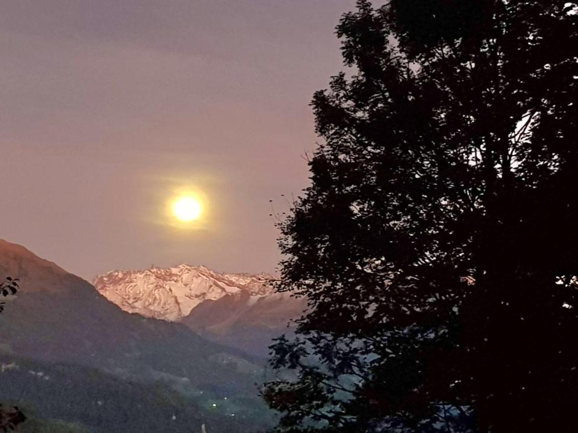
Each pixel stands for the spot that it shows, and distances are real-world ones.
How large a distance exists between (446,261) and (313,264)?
3.49m

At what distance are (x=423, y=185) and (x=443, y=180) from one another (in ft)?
1.54

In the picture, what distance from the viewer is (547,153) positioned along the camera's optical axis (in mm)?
13399

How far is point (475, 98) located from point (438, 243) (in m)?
3.30

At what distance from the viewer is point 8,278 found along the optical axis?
18.2 metres

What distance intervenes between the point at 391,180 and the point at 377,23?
18.4 ft

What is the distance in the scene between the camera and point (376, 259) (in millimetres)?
18099

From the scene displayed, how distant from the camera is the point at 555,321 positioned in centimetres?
1165

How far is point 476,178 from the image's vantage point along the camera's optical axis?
52.5 ft

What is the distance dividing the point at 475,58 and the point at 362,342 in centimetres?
691

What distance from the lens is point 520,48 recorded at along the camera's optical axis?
52.1 feet

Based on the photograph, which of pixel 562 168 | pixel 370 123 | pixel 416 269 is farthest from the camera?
pixel 370 123

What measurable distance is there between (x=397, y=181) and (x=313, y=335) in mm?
4340

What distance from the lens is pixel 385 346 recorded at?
17.2 meters

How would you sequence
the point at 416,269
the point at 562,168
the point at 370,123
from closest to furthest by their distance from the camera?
the point at 562,168 < the point at 416,269 < the point at 370,123

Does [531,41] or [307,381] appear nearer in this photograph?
[531,41]

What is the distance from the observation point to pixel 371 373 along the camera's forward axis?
59.6 feet

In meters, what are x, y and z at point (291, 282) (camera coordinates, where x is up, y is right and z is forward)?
(-1.57, 0.05, 18.74)

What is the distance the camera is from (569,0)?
13663 millimetres

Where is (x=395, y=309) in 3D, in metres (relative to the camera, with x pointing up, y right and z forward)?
(-1.92, 2.20, 16.34)

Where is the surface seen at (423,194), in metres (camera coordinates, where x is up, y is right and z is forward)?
(0.49, 2.96, 17.52)

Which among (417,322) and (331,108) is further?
(331,108)

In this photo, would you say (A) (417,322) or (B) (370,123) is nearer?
(A) (417,322)
